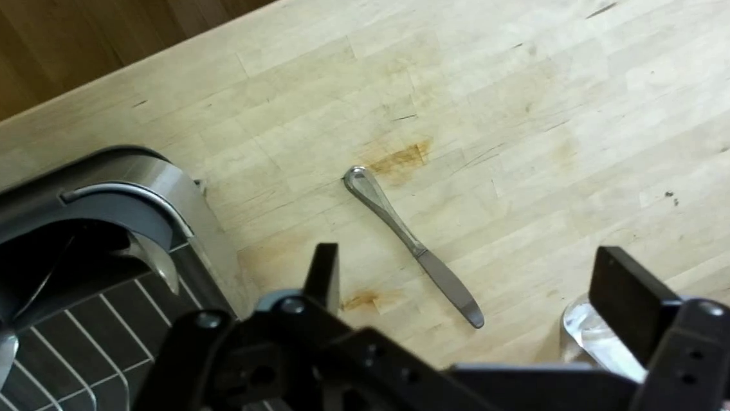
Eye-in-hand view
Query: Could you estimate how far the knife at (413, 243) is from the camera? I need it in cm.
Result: 49.1 cm
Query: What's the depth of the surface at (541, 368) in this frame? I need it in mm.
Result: 95 mm
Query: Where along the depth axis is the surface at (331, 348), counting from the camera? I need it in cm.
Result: 9.2 cm
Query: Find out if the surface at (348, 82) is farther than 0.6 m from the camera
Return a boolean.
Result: false
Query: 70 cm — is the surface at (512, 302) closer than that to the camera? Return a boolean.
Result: true
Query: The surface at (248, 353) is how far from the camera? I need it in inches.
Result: 4.3 in
